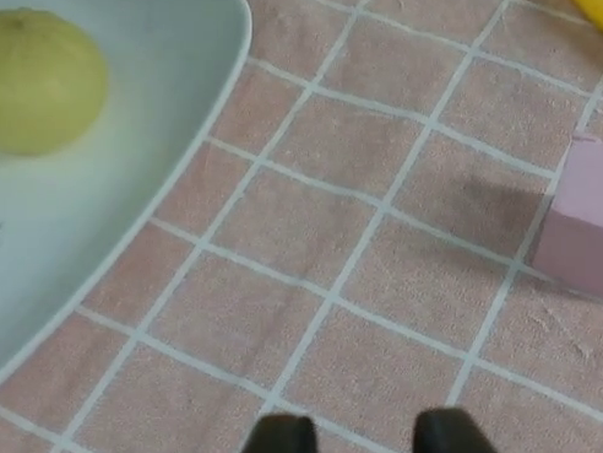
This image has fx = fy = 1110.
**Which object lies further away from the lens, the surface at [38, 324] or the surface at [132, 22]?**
the surface at [132, 22]

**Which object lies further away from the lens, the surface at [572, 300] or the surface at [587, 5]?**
the surface at [587, 5]

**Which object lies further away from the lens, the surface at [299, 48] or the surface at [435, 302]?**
the surface at [299, 48]

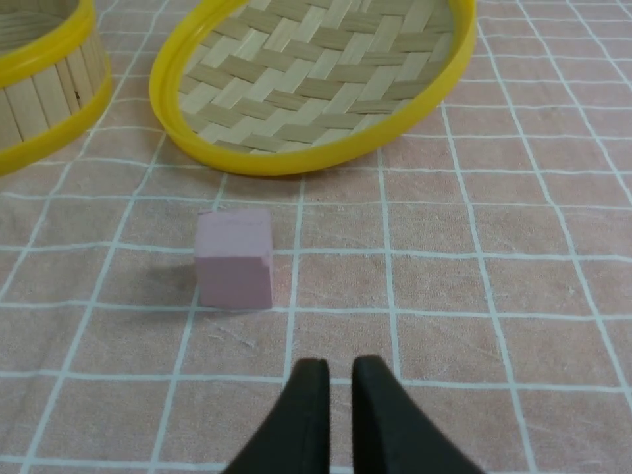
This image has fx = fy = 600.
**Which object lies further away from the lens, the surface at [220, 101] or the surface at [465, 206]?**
the surface at [220, 101]

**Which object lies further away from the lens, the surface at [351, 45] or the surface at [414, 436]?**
the surface at [351, 45]

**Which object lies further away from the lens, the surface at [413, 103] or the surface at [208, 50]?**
the surface at [208, 50]

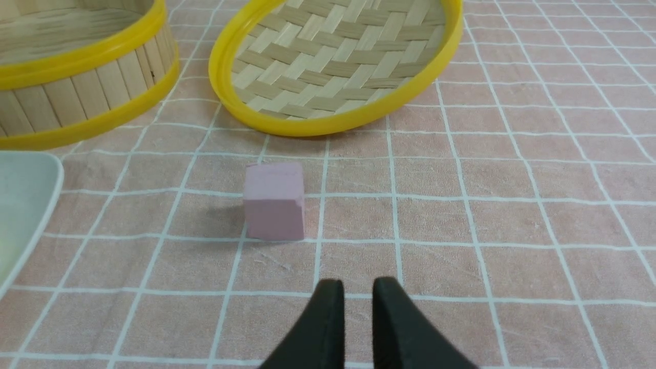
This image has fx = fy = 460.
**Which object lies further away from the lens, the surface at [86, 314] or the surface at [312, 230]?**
the surface at [312, 230]

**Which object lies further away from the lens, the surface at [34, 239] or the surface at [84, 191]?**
the surface at [84, 191]

